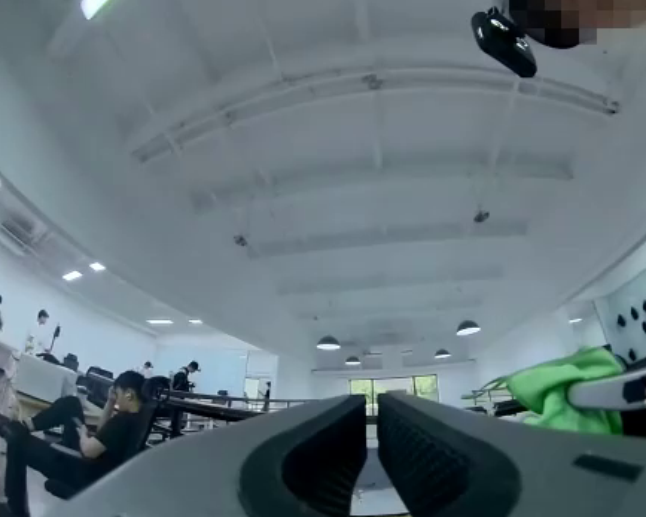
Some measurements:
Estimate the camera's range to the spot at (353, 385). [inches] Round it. 225 in
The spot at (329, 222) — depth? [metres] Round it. 3.44 m
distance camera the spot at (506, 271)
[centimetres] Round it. 370 cm
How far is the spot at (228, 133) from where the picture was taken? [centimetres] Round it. 231 cm
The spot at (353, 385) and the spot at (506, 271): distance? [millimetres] 4959 mm
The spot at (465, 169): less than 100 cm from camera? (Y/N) N
